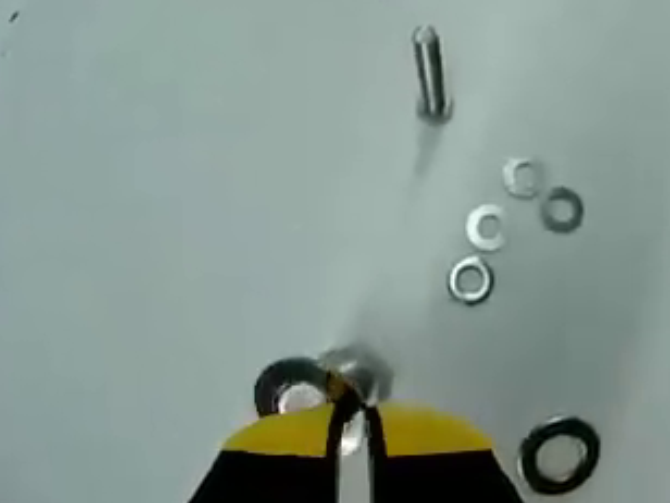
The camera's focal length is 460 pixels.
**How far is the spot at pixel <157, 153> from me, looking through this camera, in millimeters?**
about 240 millimeters

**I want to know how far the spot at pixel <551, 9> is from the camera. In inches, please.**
about 7.6 inches

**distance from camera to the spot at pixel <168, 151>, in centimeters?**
about 23.8 centimeters

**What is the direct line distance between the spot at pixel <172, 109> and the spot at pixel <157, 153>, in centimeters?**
about 2.7 centimeters

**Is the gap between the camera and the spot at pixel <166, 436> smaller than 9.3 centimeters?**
nope

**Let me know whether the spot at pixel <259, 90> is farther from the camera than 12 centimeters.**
yep

